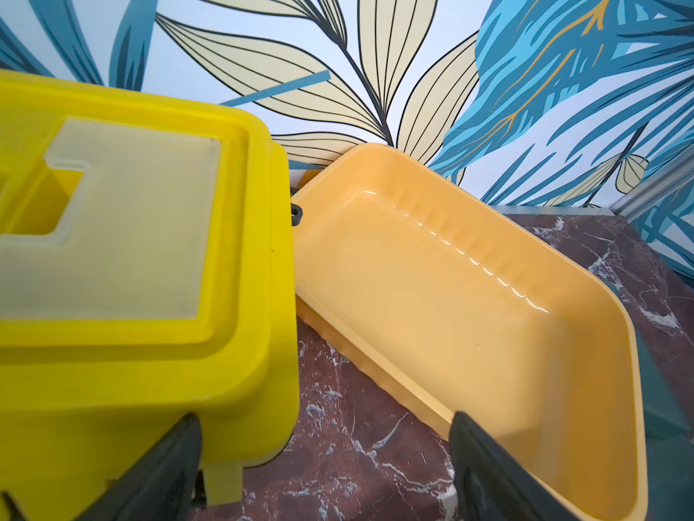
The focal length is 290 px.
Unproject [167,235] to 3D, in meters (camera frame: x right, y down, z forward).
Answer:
(-0.073, -0.009, 0.113)

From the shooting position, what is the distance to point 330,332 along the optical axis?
0.26m

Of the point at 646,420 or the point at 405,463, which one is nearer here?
the point at 405,463

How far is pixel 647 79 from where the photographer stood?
0.42 metres

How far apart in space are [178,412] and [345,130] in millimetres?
335

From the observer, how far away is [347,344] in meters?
0.25

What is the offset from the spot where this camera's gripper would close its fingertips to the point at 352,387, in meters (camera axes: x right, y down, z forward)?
(0.012, 0.063, 0.182)

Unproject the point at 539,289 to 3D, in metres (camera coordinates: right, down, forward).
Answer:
(0.239, 0.034, 0.386)

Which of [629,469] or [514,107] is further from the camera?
[514,107]

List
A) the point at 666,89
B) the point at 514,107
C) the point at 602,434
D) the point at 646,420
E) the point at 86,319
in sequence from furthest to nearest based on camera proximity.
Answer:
the point at 666,89, the point at 514,107, the point at 646,420, the point at 602,434, the point at 86,319

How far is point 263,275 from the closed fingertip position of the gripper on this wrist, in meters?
0.05

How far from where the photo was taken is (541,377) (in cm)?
34.1

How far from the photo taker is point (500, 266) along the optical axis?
39.5 cm

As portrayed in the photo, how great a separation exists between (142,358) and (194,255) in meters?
0.04

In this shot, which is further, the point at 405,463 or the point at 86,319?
the point at 405,463

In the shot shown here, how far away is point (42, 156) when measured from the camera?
4.60 inches

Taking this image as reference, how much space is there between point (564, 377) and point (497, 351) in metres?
0.07

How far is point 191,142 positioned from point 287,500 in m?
0.24

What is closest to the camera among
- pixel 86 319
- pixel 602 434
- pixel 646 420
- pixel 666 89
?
pixel 86 319

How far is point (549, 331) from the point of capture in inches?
14.88

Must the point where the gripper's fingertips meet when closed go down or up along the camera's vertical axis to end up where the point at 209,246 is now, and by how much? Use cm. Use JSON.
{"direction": "up", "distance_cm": 5.5}

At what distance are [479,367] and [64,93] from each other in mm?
387

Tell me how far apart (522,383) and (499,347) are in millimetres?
38

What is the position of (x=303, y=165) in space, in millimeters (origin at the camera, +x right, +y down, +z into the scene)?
(-58, -116, 375)

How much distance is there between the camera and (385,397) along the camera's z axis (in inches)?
11.13

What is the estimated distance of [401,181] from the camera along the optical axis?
39.6 centimetres

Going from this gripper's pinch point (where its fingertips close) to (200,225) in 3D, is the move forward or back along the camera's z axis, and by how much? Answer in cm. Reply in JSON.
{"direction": "forward", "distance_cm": 2.4}
